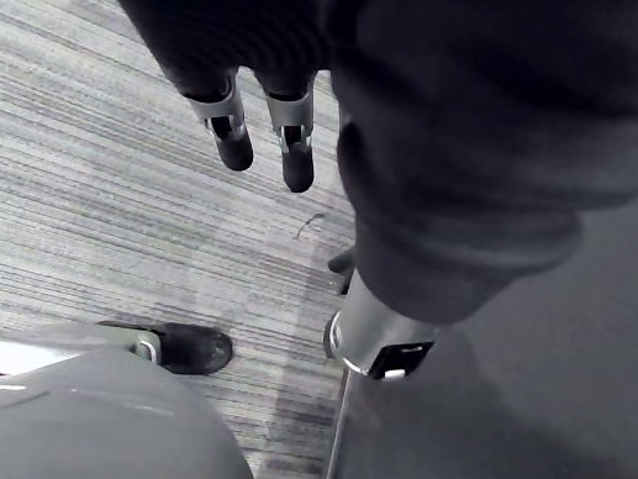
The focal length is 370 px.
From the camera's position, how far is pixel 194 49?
0.082 metres

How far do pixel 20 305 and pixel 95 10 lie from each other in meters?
0.446

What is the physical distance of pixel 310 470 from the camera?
586 millimetres

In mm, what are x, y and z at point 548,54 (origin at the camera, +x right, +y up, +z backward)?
(28, 23, -44)

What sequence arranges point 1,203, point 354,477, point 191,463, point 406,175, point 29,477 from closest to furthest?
point 406,175, point 29,477, point 191,463, point 354,477, point 1,203

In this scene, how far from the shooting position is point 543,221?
0.197 feet

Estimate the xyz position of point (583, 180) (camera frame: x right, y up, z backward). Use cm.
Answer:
(4.0, 0.9, -5.4)

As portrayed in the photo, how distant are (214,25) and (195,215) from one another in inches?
21.41

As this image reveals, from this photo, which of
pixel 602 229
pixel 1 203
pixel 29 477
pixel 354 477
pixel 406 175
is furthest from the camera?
pixel 1 203

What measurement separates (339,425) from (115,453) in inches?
12.26

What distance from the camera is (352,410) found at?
384 mm

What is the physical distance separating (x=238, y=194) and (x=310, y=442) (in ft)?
1.346

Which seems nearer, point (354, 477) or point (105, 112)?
point (354, 477)

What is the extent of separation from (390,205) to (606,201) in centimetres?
3.6

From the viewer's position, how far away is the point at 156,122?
0.592m

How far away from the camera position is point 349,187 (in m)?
0.076

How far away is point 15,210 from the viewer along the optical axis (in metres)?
0.515

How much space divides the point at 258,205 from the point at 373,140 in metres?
0.575

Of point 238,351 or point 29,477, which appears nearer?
point 29,477

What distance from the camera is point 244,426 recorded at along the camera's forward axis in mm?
566

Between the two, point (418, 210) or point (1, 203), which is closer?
point (418, 210)

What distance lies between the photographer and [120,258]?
1.794 feet

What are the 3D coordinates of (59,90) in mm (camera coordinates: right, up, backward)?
(-370, 213, -555)
